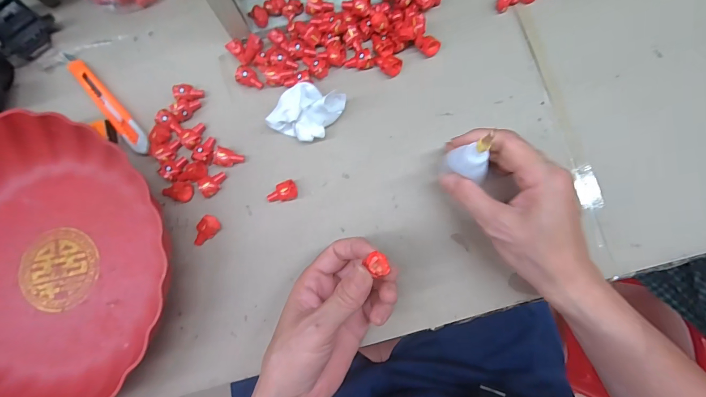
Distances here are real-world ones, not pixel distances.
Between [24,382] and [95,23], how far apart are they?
335mm

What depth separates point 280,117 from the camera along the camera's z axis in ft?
0.966

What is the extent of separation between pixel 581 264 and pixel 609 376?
102mm

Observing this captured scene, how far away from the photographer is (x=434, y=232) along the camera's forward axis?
0.296 metres

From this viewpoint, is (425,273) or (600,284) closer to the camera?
(600,284)

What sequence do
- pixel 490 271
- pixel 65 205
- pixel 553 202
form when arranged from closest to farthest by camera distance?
pixel 553 202 → pixel 490 271 → pixel 65 205

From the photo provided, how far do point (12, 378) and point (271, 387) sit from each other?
23.7cm

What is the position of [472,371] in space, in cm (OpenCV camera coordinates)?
(13.4, 19.4, 38.9)

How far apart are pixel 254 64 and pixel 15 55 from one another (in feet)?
0.805

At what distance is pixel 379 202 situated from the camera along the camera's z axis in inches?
11.86

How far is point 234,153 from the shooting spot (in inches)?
12.27

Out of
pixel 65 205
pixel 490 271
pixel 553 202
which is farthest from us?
pixel 65 205

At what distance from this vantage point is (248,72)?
1.043 ft

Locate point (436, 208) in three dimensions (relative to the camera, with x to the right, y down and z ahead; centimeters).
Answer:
(7.2, 0.9, 29.9)

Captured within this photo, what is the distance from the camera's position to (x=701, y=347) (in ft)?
1.784

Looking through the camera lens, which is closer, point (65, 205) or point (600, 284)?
point (600, 284)

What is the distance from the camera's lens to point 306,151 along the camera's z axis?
0.313 metres

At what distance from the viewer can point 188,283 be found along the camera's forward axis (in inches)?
11.90

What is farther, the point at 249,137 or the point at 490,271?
the point at 249,137

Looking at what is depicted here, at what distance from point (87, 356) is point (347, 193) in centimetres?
25.9

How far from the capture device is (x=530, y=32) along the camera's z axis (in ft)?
1.042

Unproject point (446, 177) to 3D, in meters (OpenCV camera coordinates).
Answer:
(0.072, -0.016, 0.268)

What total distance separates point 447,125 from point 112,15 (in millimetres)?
345
